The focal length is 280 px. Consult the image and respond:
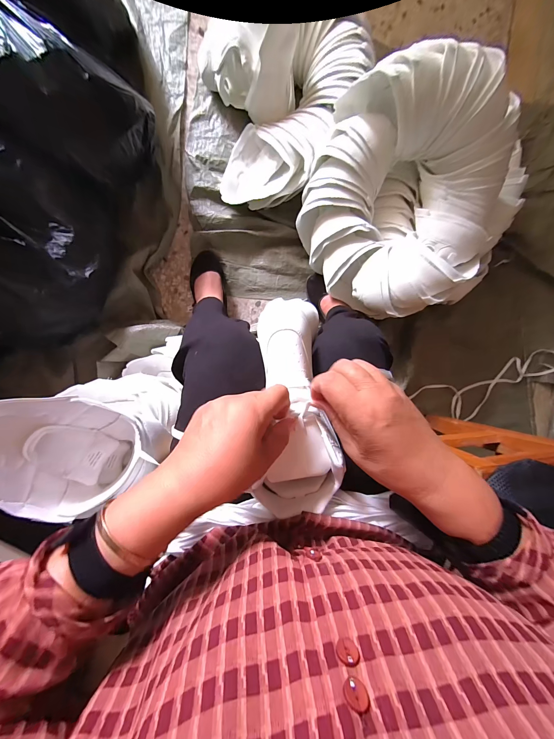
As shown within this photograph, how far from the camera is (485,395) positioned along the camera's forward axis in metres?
0.898

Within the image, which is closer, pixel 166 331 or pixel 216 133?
pixel 166 331

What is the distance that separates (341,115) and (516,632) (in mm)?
926

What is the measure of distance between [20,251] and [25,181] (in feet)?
0.523

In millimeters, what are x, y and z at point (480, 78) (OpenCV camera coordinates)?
(371, -531, 511)

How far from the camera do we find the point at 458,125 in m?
0.549

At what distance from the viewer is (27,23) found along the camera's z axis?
482mm

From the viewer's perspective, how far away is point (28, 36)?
0.476 metres

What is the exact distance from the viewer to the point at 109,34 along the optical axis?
0.692 meters

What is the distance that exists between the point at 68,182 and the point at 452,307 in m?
1.000

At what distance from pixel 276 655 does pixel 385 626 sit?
0.068 metres

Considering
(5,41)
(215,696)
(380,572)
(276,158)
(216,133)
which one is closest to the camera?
(215,696)

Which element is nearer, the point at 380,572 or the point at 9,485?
the point at 380,572

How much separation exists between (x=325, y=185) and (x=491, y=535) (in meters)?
0.731

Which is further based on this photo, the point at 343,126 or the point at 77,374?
the point at 77,374

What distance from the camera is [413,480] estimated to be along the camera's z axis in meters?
0.231

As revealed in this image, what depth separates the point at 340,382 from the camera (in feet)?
0.799

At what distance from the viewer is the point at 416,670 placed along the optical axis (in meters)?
0.153

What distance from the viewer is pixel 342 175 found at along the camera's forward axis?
644 millimetres

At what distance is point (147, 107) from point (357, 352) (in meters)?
0.726

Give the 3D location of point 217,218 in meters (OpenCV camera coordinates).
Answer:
(-0.164, -0.418, 0.773)

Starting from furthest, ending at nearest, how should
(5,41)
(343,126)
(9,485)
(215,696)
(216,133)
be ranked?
(216,133), (343,126), (5,41), (9,485), (215,696)

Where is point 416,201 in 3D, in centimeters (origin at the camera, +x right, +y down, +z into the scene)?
(35.3, -42.4, 70.6)
